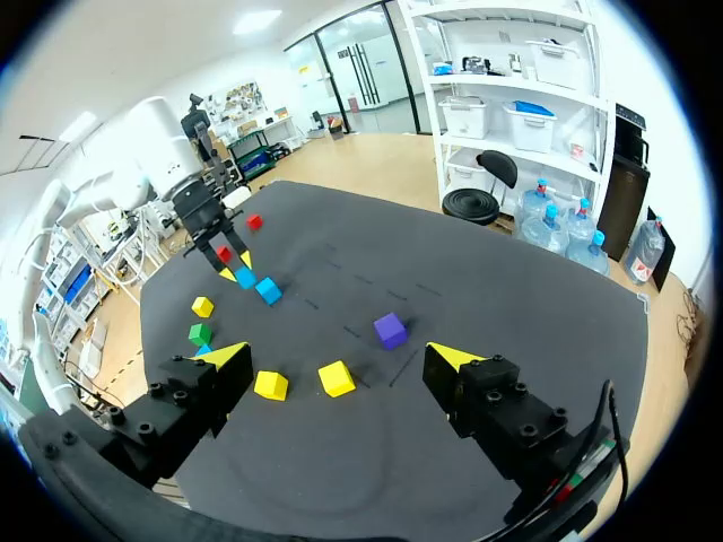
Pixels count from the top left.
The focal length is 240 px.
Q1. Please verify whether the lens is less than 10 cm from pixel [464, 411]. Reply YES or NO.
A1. YES.

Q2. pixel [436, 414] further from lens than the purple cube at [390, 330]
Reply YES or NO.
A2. NO.

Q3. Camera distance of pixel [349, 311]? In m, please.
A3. 0.347

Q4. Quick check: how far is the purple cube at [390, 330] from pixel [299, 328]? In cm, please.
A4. 14.5

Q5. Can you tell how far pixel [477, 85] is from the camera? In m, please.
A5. 1.161

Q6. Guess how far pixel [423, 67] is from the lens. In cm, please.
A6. 101.6

